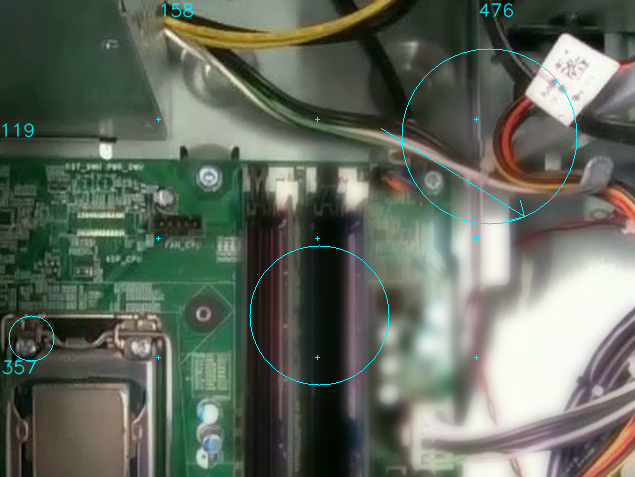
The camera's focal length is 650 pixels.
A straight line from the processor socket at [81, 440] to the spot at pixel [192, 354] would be 4.3 cm long.
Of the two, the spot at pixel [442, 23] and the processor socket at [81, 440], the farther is the spot at pixel [442, 23].
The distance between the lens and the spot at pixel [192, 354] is 20.1 cm.
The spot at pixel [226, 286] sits 20.6 cm from the camera.
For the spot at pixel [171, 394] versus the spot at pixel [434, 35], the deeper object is the spot at pixel [434, 35].
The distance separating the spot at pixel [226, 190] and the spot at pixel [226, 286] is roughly 3.1 cm.
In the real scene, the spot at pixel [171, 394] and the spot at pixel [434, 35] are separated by 15.1 cm, point to point.
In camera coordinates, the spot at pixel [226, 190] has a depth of 21.0 cm.
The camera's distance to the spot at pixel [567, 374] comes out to 23.3 cm.
